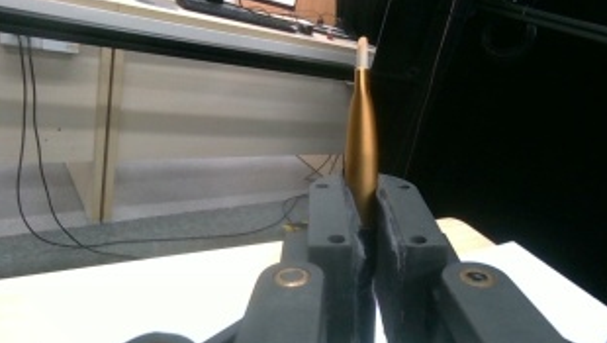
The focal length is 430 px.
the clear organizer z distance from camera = Clear organizer not visible
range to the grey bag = No grey bag in view
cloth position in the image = No cloth visible
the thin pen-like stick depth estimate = 0.4 ft
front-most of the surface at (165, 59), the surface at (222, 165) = The surface at (165, 59)
